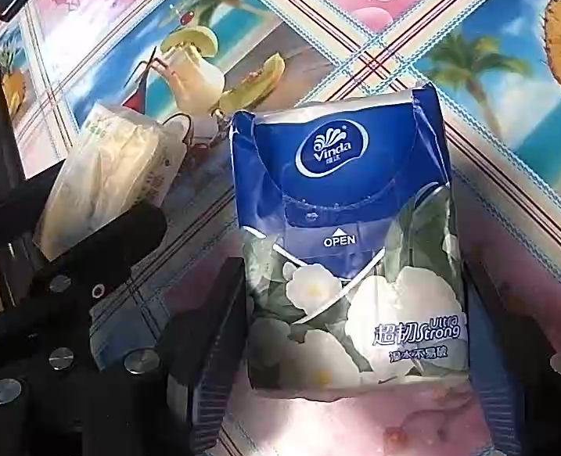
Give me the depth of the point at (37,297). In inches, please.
About 5.0 in.
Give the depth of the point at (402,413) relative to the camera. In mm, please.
About 155 mm.
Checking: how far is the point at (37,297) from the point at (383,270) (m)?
About 0.097 m.
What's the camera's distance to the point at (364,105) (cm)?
About 11.1 cm.
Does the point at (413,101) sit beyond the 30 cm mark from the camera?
No.
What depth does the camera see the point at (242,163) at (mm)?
About 119 mm.
